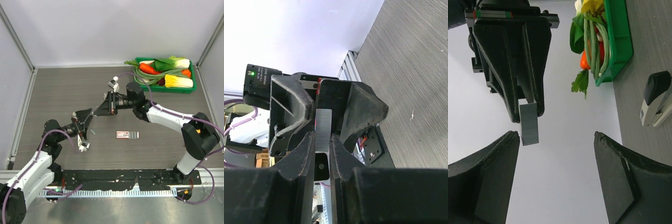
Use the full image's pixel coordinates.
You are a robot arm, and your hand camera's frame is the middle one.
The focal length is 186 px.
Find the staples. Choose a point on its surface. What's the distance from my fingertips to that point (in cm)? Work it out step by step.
Where the fingertips would meet: at (322, 136), depth ≈ 14.9 cm
Staples: at (323, 124), depth ≈ 14.9 cm
Forward = object depth - fingertip depth = 14.9 - 14.9 = 0.0 cm
Right of the fingertips ≈ 0.1 cm
Down from the fingertips ≈ -0.9 cm
Distance = √(forward² + right² + down²) = √(0.0² + 0.1² + (-0.9)²) = 0.9 cm
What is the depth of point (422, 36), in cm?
35.5
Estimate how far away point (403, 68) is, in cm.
39.9
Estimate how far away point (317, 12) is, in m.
0.57
